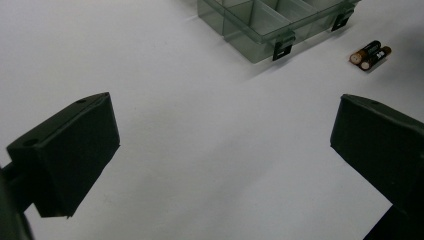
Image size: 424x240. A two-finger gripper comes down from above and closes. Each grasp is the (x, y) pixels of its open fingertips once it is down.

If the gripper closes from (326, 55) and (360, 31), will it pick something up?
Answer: No

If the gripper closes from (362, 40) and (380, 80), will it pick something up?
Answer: Yes

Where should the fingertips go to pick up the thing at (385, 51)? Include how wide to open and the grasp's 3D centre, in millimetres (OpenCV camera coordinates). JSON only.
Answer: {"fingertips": [[353, 48], [385, 69]], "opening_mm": 48, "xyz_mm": [203, -80, 278]}

